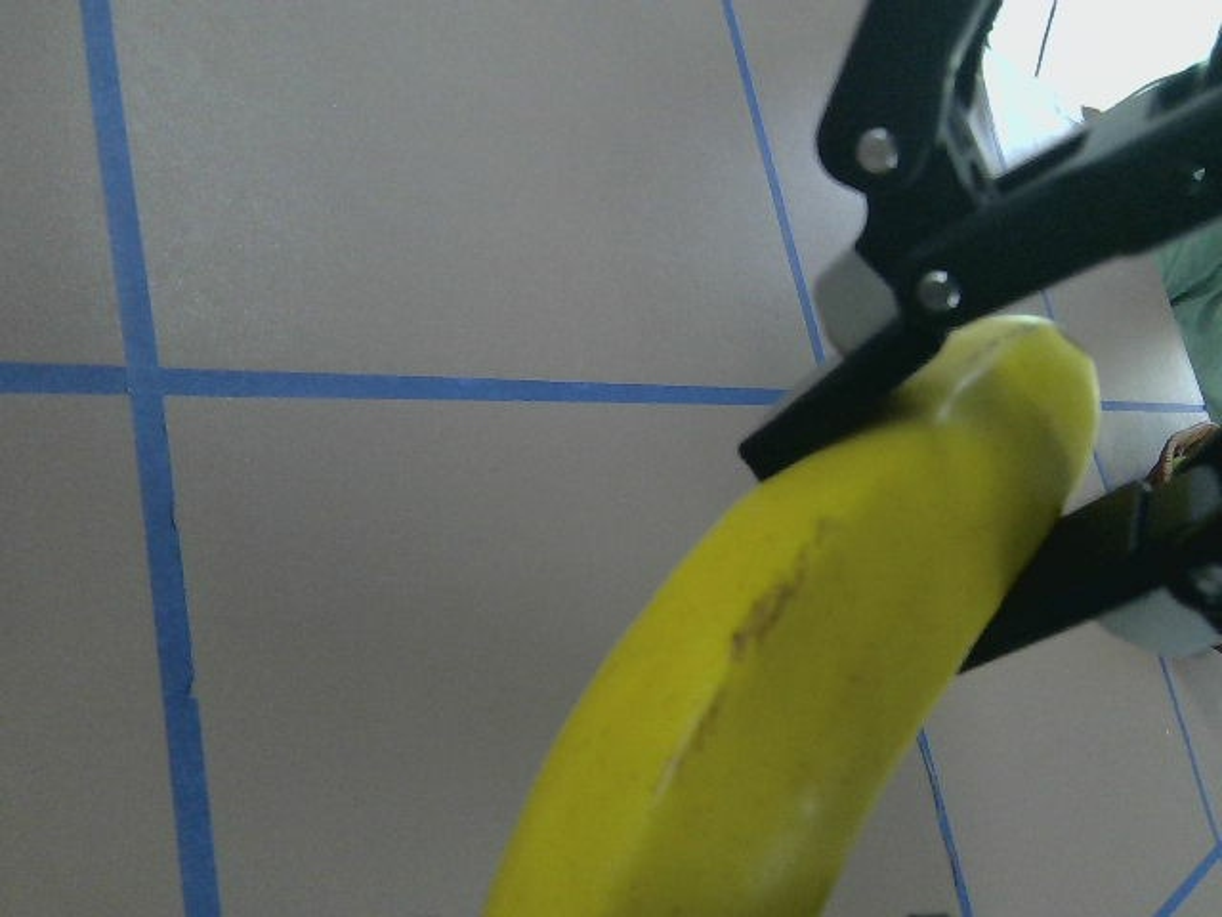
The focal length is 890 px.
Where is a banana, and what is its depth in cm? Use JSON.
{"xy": [718, 765], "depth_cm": 11.2}
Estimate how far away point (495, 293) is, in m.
0.405
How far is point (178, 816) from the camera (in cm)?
26.6
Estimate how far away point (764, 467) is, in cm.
15.2
